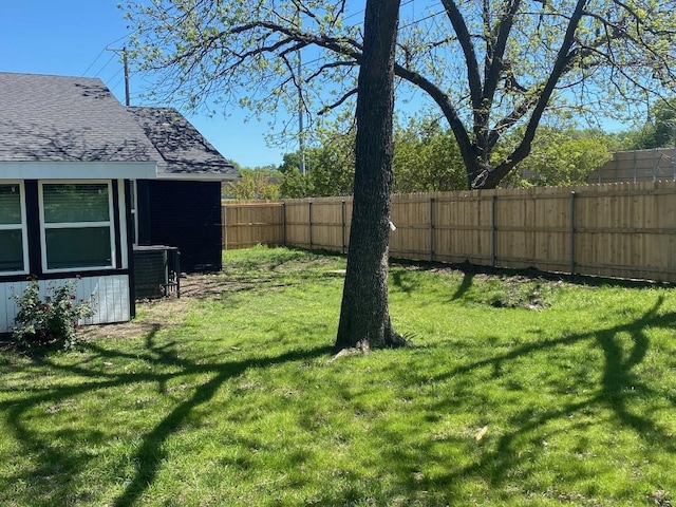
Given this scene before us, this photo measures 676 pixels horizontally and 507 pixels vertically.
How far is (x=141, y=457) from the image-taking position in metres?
3.98

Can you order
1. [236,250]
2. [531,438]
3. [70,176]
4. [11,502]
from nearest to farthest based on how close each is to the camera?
[11,502] → [531,438] → [70,176] → [236,250]

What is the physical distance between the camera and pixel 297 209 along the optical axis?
879 inches

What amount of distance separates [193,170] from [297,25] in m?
4.18

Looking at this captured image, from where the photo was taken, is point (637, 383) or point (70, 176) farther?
point (70, 176)

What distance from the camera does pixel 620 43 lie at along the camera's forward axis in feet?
41.1

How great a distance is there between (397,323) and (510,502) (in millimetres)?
5165

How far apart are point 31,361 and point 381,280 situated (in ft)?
13.4

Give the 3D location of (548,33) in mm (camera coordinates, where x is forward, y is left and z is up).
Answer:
(14086, -4978, 5203)

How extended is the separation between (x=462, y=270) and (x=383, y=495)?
1021 centimetres

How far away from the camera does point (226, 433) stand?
173 inches

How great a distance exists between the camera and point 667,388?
502 cm

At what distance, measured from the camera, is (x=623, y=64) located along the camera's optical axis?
12336 mm

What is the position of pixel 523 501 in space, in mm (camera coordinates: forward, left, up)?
(3275, -1018, -1361)

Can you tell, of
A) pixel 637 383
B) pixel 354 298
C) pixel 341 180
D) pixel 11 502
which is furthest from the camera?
pixel 341 180

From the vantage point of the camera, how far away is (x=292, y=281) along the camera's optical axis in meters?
13.4

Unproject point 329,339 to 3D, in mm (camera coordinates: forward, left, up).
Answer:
(7293, 110, -1053)

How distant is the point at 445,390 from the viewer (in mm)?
5188

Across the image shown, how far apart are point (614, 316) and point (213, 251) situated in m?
10.3

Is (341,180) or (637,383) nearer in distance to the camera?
(637,383)

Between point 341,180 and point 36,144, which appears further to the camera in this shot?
point 341,180

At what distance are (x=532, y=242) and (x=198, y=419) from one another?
31.0 feet

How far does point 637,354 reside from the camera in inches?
239
